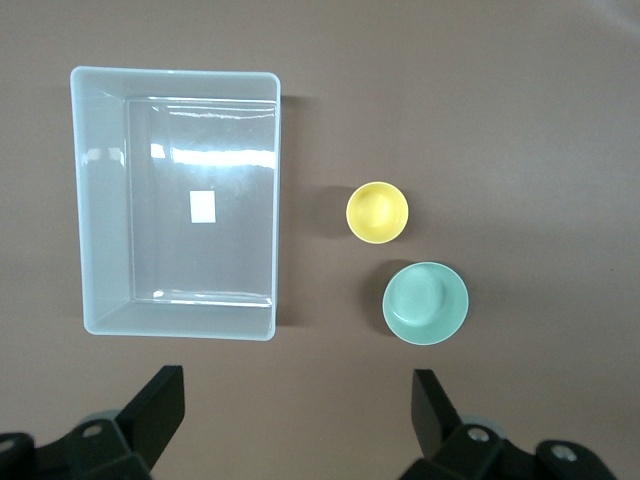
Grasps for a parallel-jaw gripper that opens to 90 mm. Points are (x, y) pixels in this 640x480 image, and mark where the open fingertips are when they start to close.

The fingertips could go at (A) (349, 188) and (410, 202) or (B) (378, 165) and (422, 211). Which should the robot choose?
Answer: A

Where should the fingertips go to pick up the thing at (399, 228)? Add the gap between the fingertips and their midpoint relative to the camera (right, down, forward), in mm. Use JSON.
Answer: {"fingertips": [[371, 246], [402, 188]], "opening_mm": 90, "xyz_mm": [88, -37, 537]}

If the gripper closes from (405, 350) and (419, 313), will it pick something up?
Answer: Yes

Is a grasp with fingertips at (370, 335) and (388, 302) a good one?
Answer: No

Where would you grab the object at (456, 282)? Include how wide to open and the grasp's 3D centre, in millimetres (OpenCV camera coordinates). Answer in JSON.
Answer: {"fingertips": [[384, 330], [401, 316]], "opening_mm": 34, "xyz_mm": [104, 118, 577]}

